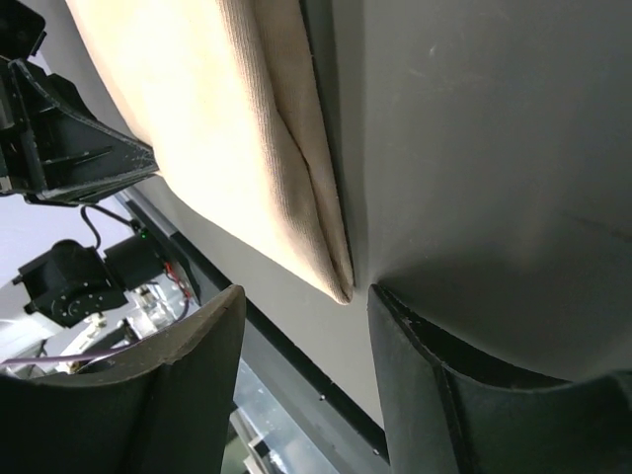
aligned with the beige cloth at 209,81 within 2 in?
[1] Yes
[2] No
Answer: 2
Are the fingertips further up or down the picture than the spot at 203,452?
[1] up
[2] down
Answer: 1
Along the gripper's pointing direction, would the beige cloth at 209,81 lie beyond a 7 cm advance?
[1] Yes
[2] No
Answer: 2
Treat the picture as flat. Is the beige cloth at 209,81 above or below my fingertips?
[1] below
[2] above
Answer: 2
